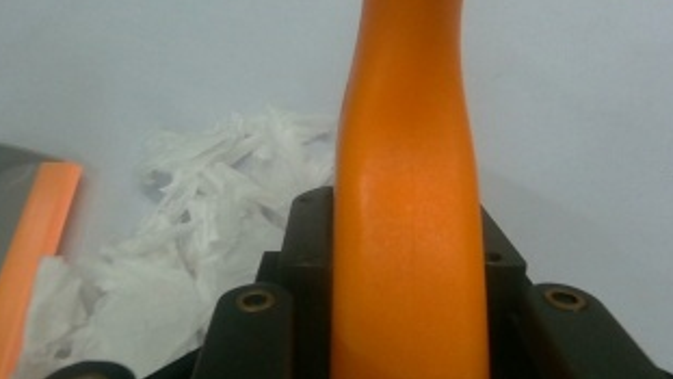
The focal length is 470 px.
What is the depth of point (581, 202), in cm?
17.7
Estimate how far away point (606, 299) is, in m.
0.158
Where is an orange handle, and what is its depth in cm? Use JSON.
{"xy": [407, 341], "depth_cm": 6.8}
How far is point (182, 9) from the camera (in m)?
0.270
